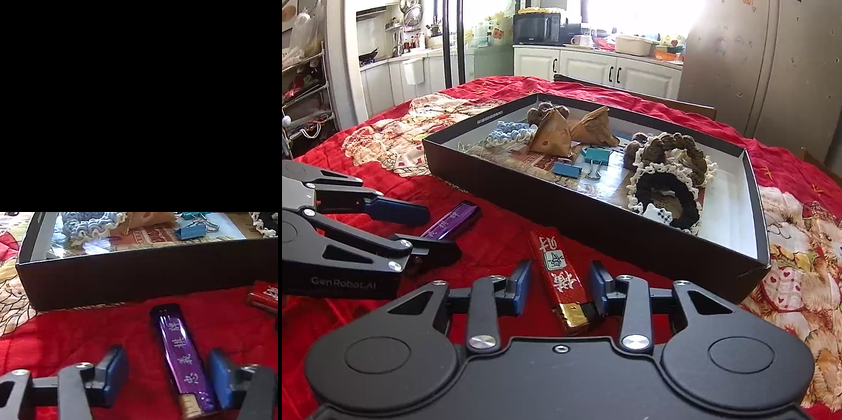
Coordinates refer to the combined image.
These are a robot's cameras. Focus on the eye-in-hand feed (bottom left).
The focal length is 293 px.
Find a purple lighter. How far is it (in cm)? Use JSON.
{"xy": [186, 360], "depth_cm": 15.2}
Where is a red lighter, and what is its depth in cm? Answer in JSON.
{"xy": [272, 300], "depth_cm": 19.4}
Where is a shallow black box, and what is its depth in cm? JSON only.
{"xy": [198, 277], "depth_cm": 20.3}
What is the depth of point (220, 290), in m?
0.214
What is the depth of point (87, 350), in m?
0.169
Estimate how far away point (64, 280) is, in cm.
18.1
